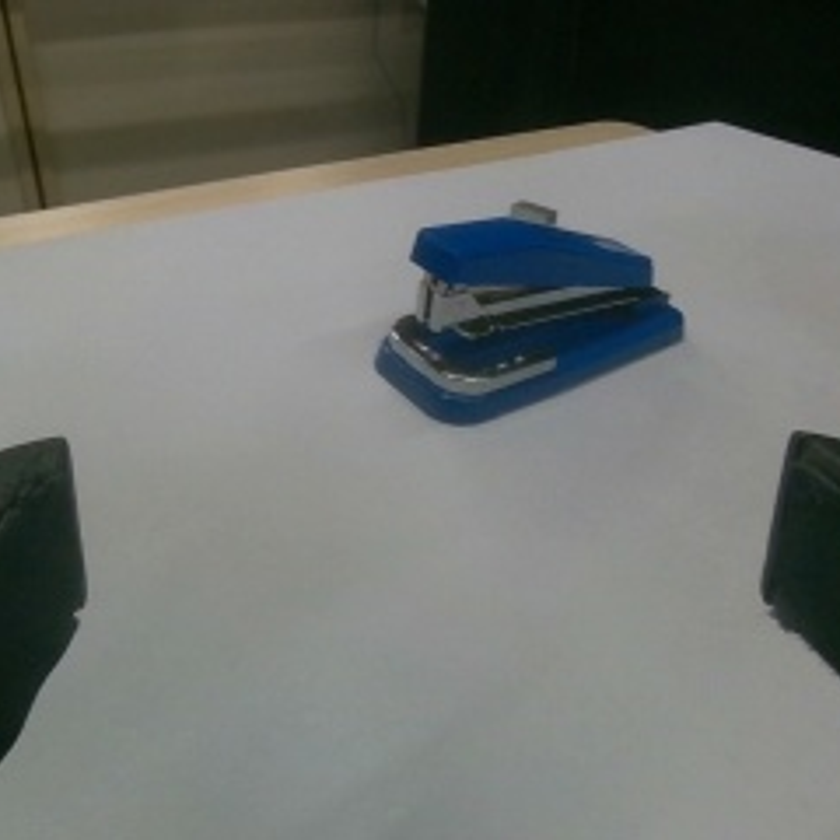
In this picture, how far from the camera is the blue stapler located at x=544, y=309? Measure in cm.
About 29.2 centimetres from the camera.
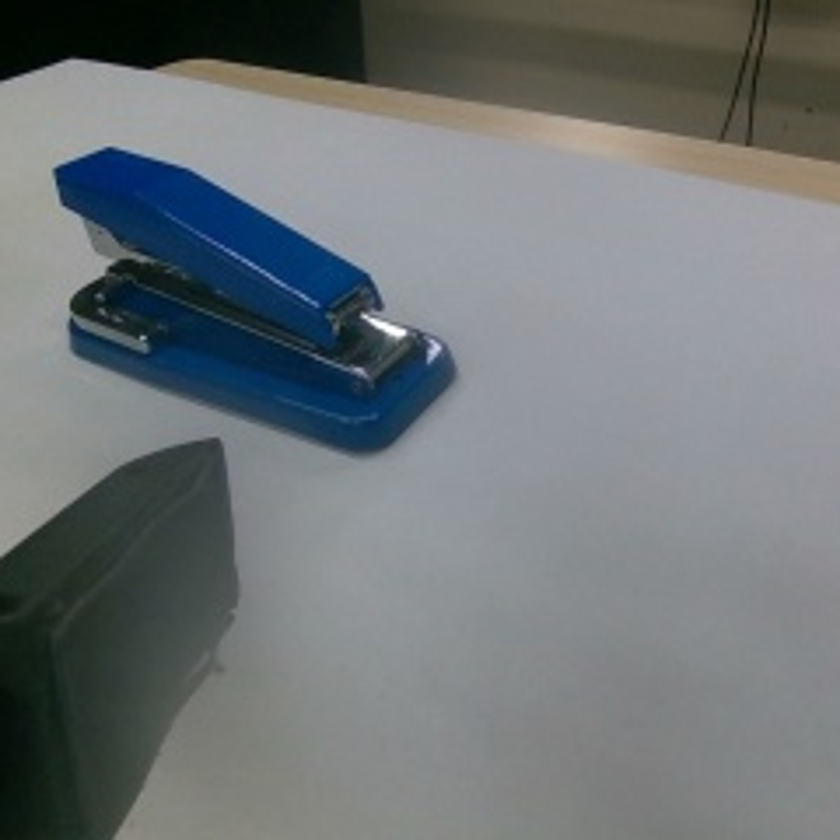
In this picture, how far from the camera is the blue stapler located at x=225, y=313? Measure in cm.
About 23.2 centimetres from the camera.
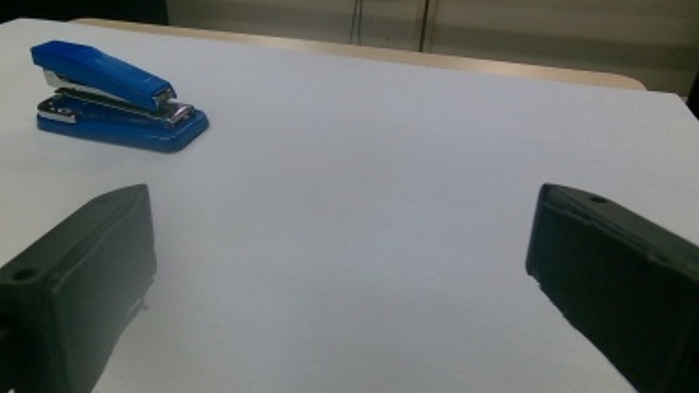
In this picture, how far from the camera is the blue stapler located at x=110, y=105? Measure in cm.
About 29.3 centimetres from the camera.
